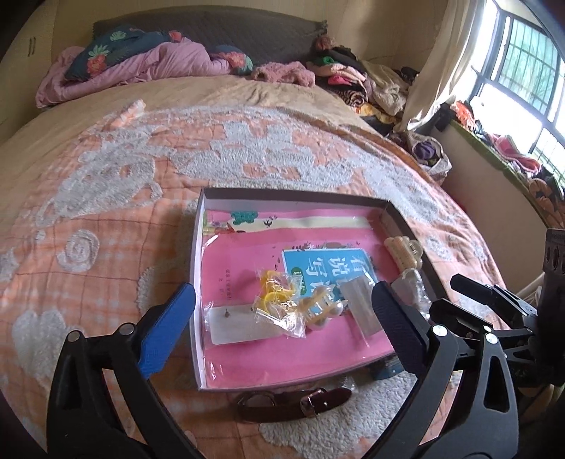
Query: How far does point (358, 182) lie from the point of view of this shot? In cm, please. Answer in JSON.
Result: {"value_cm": 42.9}
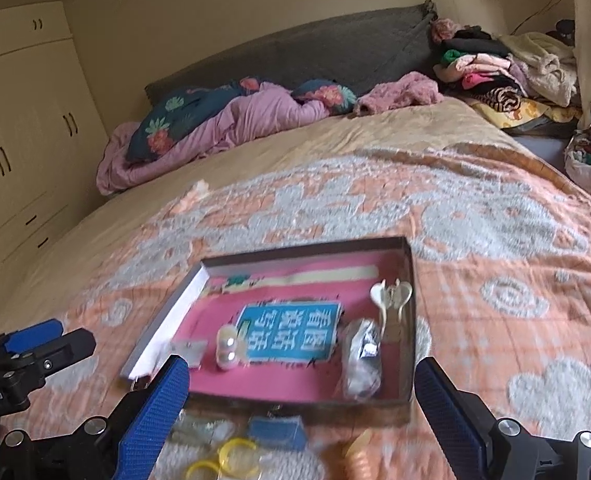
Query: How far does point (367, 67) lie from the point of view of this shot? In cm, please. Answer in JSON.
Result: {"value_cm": 175.3}
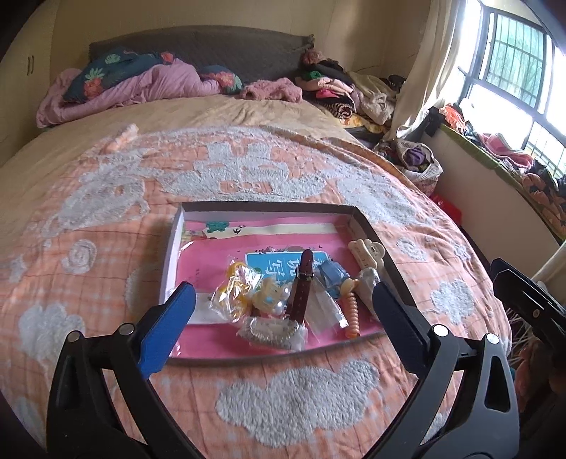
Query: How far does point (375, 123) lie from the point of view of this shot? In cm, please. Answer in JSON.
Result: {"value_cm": 149.9}
